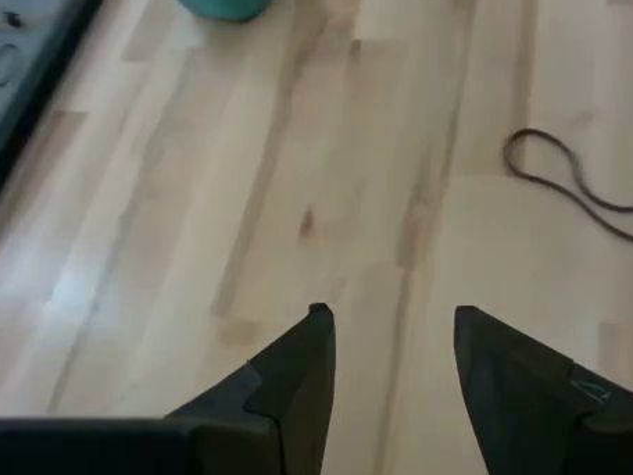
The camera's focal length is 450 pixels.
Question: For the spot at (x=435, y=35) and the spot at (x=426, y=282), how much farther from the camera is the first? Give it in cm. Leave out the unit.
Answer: 6.9

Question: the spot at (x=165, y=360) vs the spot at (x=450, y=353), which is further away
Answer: spot at (x=165, y=360)

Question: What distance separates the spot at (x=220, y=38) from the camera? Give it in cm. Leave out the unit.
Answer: 39.0

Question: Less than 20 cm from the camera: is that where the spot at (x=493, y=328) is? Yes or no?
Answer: Yes

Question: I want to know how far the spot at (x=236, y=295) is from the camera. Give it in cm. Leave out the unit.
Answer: 28.7

